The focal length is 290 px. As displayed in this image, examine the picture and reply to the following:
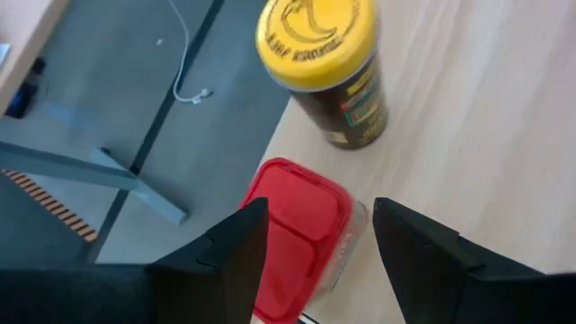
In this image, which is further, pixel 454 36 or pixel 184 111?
pixel 184 111

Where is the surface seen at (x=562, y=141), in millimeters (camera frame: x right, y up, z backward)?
(153, 13, -163)

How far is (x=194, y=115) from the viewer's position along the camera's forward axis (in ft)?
4.384

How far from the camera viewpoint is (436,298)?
2.62 inches

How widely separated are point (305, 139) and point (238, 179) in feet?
3.278

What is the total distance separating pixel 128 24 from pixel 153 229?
3.946ft

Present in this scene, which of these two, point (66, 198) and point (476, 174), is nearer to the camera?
point (476, 174)

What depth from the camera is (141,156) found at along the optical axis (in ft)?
4.563

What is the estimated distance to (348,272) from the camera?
18.6cm

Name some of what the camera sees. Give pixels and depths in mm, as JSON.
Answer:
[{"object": "yellow-lidded jar", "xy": [326, 67], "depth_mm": 108}, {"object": "red tin", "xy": [297, 238], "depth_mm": 117}]

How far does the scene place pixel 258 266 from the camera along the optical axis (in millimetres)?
86

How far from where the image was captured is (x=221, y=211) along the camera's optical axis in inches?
46.32

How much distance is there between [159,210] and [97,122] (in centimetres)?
73.1

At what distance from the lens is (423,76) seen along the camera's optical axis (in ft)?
0.647

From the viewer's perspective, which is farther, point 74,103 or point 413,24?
point 74,103

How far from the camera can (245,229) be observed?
0.080 metres

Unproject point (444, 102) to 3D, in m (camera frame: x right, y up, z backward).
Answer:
(0.100, 0.041, -0.189)

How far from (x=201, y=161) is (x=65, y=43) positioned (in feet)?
4.638
